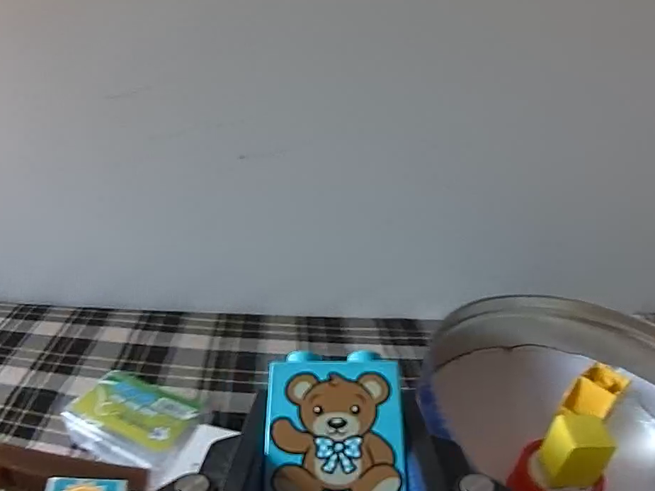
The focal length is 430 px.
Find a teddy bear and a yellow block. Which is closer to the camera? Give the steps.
Teddy bear: pixel (345, 455), depth ≈ 9.3 cm
Yellow block: pixel (577, 448), depth ≈ 17.2 cm
Compare the depths: 9.3 < 17.2
Answer: teddy bear
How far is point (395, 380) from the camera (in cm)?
10.3
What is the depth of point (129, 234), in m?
0.344
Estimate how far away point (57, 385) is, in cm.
25.8
